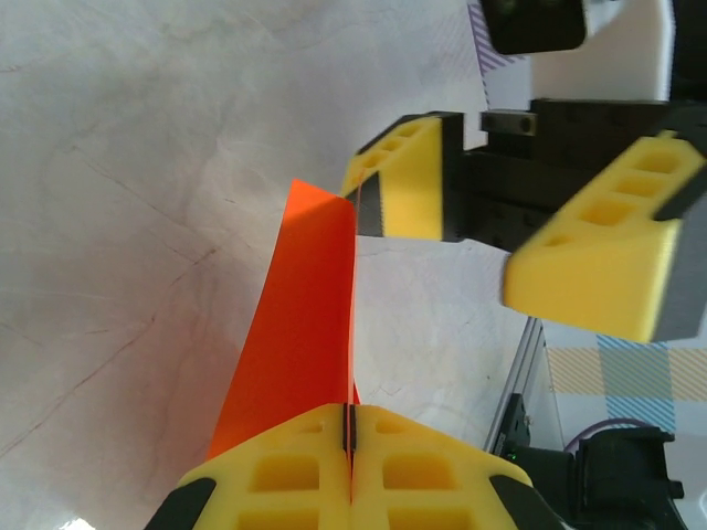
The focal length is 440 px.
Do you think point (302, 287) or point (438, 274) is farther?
point (438, 274)

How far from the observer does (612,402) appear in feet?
2.229

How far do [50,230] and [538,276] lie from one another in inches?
5.25

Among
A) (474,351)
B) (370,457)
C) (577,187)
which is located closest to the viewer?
(370,457)

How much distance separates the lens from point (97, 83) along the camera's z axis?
0.137 m

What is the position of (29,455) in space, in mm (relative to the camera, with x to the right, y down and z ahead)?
(-84, 50, 113)

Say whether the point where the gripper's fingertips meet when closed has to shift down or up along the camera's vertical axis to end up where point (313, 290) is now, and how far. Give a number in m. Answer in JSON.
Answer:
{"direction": "up", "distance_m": 0.028}

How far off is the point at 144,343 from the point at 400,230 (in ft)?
0.364

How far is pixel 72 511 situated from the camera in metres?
0.120

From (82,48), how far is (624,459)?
46.0 centimetres

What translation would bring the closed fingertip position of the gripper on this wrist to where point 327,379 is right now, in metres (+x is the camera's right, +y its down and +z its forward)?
(-0.006, -0.005, 0.024)

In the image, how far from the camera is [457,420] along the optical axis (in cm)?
36.2

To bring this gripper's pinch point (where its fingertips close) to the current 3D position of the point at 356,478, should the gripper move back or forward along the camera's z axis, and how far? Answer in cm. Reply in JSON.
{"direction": "back", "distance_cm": 3.1}

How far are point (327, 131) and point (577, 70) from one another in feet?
0.412

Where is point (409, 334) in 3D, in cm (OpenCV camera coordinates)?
(4.3, 4.7, 30.2)

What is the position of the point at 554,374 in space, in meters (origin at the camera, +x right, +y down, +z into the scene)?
(0.343, 0.180, 0.715)

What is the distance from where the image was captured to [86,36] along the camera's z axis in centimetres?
13.5

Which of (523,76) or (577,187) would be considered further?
(523,76)

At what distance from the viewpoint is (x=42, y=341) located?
0.118m

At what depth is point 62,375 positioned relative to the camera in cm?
12.1

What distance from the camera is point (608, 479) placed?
0.360m

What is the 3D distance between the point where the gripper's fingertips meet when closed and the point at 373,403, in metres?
0.170

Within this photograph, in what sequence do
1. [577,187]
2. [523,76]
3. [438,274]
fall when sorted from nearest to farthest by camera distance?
[577,187] < [438,274] < [523,76]

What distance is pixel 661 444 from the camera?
1.196 ft

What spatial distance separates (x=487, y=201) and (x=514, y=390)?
1.268ft

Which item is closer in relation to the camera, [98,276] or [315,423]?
[315,423]

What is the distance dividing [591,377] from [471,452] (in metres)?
0.733
